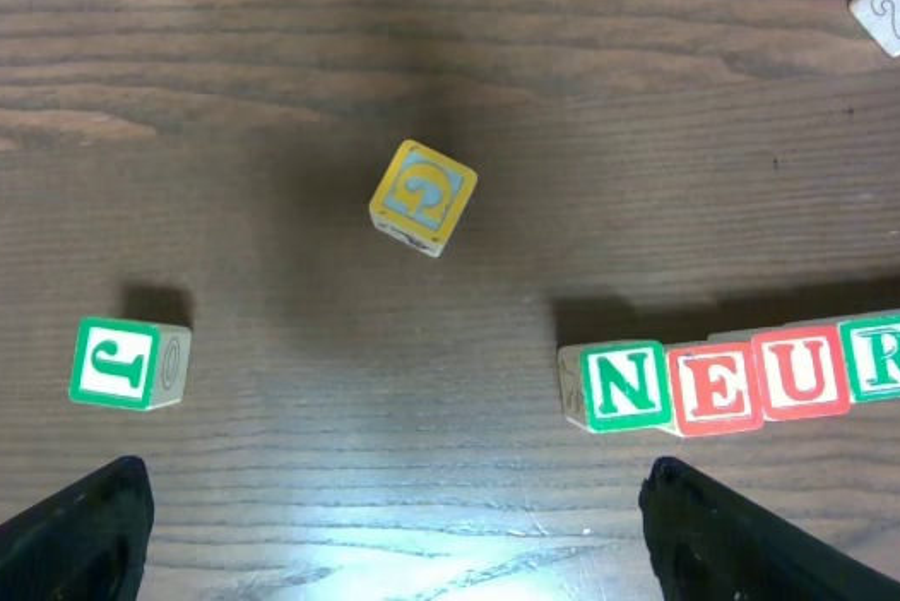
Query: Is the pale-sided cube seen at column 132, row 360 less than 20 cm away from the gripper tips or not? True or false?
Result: true
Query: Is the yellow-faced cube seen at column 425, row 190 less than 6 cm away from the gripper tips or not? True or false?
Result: false
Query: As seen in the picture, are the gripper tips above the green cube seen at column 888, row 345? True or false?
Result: false
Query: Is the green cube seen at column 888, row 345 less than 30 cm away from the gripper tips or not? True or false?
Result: true
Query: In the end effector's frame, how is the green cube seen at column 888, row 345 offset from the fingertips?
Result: right 17.2 cm, down 2.7 cm and forward 9.2 cm
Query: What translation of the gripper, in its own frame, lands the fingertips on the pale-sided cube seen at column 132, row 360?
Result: left 9.1 cm, down 3.5 cm and forward 9.5 cm
